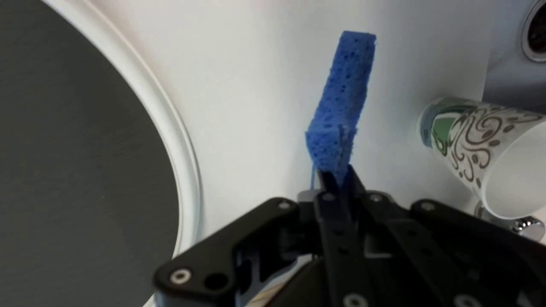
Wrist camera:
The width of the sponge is 0.02 m.
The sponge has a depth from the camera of 0.15 m.
